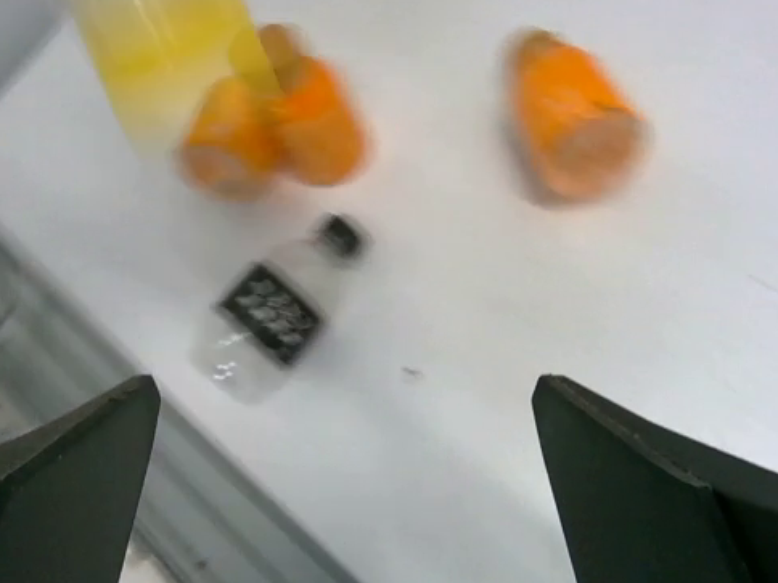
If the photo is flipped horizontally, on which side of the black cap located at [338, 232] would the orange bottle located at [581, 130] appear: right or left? Left
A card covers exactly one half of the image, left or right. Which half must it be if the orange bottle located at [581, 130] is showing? Left
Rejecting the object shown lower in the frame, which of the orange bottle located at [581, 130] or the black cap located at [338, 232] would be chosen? The orange bottle
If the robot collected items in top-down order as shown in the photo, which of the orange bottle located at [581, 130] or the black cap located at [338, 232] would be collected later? The black cap
